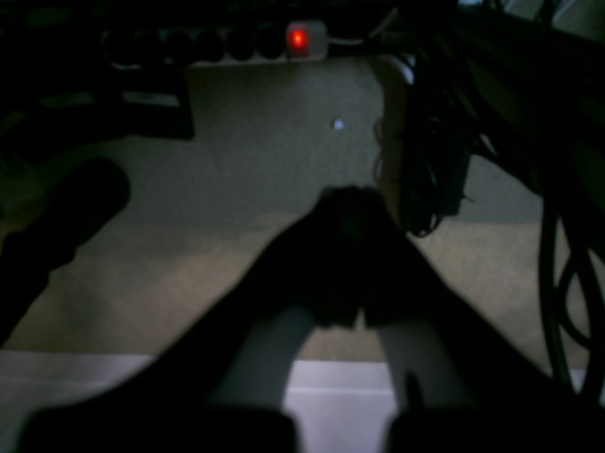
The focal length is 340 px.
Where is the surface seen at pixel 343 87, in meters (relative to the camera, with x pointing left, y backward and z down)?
(-0.072, -0.592, -0.243)

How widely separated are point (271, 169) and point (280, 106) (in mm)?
129

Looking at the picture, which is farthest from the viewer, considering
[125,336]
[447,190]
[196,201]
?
[125,336]

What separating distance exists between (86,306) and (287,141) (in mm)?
795

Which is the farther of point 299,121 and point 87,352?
point 87,352

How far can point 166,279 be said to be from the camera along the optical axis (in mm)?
932

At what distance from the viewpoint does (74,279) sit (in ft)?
3.208

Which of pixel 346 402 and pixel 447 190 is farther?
pixel 346 402

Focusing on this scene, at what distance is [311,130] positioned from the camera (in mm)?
647

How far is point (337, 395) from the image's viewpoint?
2.912 ft

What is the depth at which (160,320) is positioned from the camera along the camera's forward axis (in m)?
1.044

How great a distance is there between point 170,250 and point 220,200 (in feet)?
0.686

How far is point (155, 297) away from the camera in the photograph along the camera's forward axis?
0.983 m

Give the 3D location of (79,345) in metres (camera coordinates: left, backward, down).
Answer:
(0.706, -1.168, 0.379)

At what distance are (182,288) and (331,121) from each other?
0.602m

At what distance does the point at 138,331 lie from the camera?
1087mm

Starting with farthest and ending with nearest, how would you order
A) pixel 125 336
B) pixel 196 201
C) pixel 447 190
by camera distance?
pixel 125 336 → pixel 196 201 → pixel 447 190

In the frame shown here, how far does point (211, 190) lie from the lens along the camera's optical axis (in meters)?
0.756

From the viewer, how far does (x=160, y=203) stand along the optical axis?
79.2 centimetres

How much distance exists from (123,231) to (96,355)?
1.651 feet

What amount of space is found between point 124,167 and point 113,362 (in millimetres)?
664

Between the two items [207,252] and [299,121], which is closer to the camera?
[299,121]

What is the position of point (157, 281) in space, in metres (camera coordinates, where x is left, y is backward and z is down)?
(0.374, -0.943, 0.145)
